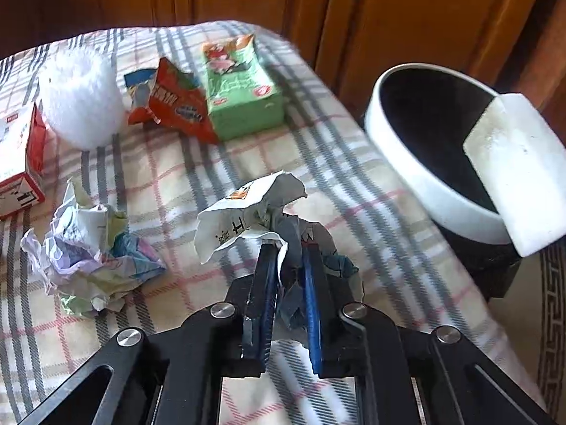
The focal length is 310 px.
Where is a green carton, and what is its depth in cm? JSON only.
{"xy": [244, 101], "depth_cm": 19.4}
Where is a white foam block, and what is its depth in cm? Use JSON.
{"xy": [523, 164], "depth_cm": 11.4}
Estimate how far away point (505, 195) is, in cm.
12.9
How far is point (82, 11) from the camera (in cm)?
88.2
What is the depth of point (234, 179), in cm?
19.4
